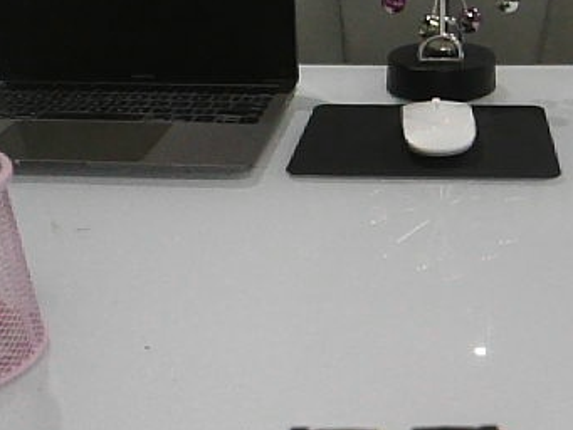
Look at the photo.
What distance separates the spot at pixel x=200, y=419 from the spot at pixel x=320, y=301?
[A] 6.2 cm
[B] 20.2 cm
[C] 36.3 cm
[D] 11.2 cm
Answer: [D] 11.2 cm
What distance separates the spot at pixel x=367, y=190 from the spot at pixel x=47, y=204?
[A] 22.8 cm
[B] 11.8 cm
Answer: [A] 22.8 cm
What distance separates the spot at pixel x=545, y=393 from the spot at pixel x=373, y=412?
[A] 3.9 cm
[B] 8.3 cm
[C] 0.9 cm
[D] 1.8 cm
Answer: [B] 8.3 cm
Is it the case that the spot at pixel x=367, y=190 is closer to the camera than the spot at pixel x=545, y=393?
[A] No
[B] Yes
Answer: [A] No
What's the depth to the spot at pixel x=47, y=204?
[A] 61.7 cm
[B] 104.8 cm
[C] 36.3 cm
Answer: [A] 61.7 cm
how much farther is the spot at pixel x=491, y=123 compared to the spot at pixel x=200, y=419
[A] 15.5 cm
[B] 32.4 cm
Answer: [B] 32.4 cm
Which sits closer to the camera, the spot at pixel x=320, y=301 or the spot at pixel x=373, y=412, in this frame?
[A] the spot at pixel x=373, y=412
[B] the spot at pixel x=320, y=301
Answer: [A] the spot at pixel x=373, y=412
